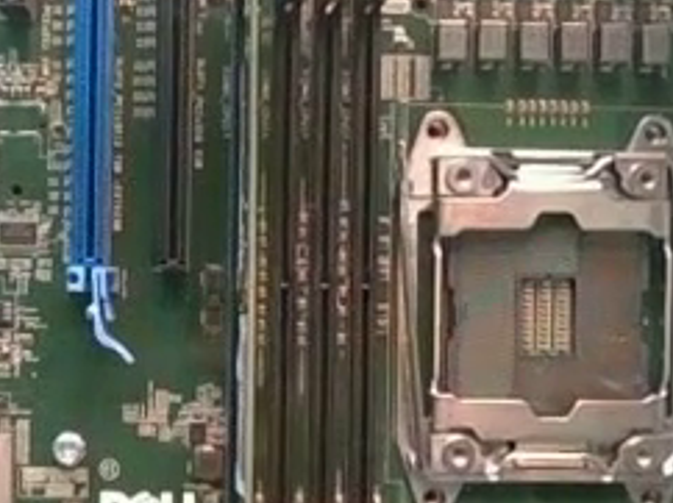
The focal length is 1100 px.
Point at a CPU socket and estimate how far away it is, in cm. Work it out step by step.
Position in the image: (546, 273)
Opposite edges: (550, 151), (550, 482)
Size in pixels = 482 - 151 = 331 px
True size ≈ 8.4 cm
Distance from the camera = focal length · true size / size in pixels = 1100 · 8.4 / 331 = 27.9 cm
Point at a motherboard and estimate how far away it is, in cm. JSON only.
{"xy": [287, 190], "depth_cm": 28.0}
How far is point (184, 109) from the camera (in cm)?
27.8
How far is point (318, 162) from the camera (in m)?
0.28
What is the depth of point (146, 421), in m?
0.28
